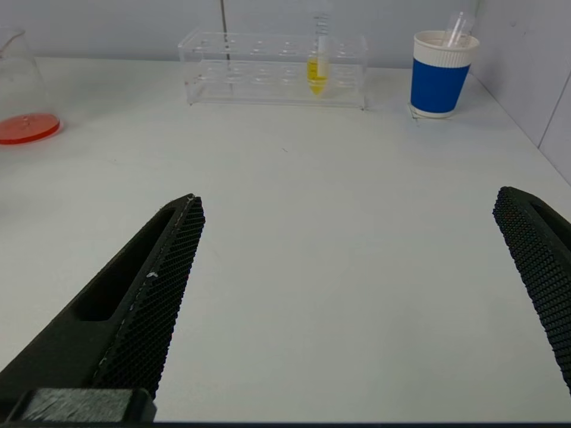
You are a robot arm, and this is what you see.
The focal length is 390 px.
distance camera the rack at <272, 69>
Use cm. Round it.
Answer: 63
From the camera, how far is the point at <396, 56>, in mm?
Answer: 651
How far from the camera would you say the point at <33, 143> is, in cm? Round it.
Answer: 45
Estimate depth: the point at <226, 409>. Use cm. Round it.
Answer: 21
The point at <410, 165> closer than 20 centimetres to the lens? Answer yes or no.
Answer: No
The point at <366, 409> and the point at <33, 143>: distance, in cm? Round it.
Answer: 44
